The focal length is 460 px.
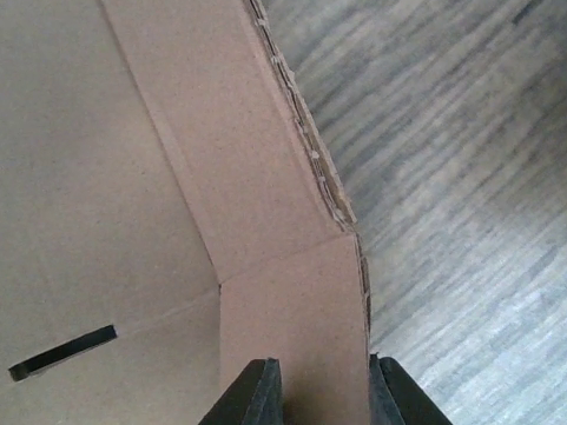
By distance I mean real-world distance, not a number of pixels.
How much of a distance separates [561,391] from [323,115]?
101 millimetres

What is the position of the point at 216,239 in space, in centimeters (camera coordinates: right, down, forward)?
(-1.8, 0.7, 12.5)

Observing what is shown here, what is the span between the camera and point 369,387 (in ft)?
0.279

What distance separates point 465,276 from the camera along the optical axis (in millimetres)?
124

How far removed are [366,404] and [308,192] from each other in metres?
0.057

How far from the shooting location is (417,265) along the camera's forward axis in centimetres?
12.5

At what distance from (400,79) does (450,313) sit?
6.6 centimetres

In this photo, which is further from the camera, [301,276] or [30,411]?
[30,411]

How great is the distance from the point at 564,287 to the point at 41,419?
15.2 cm

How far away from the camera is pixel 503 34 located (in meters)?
0.120

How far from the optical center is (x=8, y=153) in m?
0.132

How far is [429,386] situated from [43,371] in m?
0.109

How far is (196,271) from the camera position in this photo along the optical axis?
12.6cm

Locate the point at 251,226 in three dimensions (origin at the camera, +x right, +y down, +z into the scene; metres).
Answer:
(-0.008, 0.004, 0.123)

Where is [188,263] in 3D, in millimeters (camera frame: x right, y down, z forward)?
(-25, 14, 127)

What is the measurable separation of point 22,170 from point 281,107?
2.87 inches

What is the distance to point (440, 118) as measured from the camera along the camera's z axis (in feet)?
0.403

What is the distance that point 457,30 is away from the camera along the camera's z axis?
121 millimetres

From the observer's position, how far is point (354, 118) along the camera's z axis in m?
0.126
